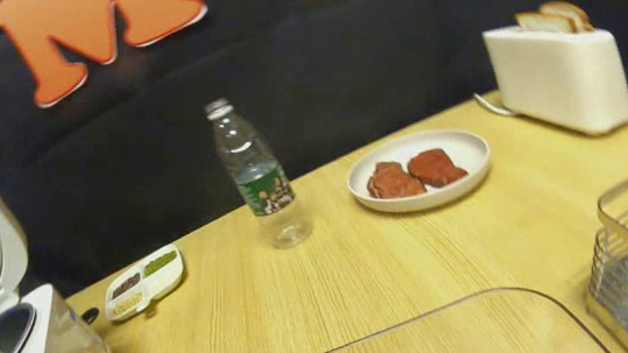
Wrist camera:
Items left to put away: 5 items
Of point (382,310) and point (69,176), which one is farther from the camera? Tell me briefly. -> point (69,176)
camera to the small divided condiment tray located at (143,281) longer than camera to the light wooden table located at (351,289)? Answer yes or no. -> yes
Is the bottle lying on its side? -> No
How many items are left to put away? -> 5 items
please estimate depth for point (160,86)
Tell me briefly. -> I'd say 60.9 centimetres.
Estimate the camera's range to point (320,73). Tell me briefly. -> Depth: 66.7 centimetres.
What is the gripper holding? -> Nothing visible
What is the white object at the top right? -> A toaster
